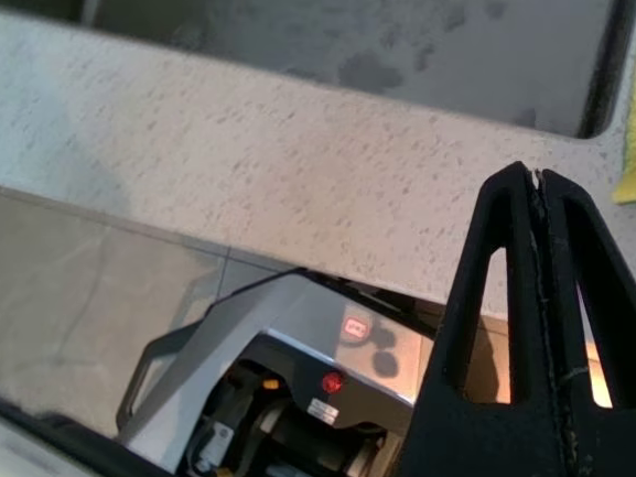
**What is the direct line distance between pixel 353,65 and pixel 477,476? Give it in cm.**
58.9 cm

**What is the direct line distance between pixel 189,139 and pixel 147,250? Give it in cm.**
101.4 cm

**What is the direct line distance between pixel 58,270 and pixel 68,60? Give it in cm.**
107.9 cm

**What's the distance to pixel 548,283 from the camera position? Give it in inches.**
4.0 in

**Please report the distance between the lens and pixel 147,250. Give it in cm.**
141.7 cm

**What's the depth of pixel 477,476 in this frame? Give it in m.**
0.073 m

